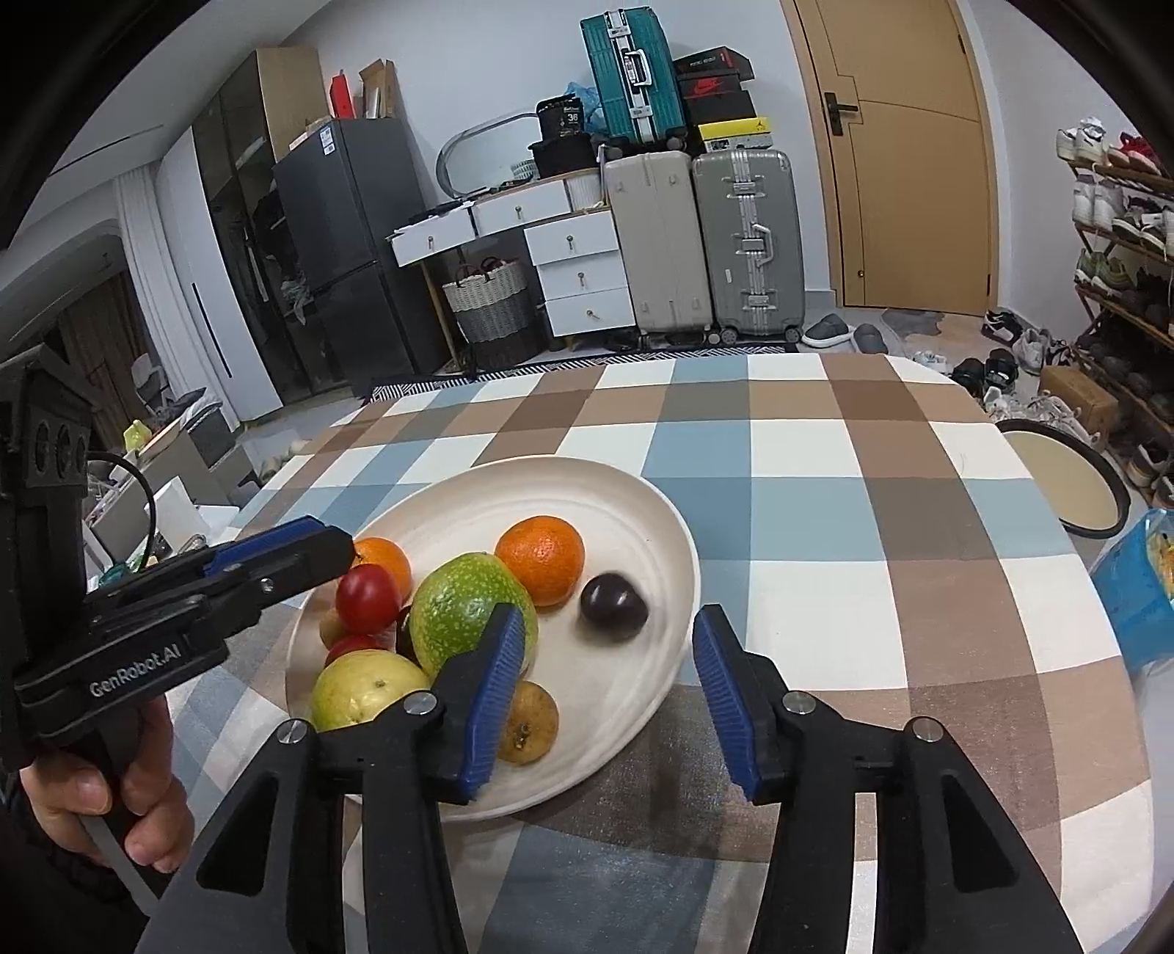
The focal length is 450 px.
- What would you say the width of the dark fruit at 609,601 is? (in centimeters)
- 3.0cm
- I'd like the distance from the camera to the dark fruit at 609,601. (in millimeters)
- Around 186mm.
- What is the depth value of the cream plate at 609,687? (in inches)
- It's 7.1in away.
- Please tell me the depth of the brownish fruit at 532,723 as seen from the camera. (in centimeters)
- Estimated at 14.6cm.
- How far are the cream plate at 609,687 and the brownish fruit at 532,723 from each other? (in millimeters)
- Just about 44mm.
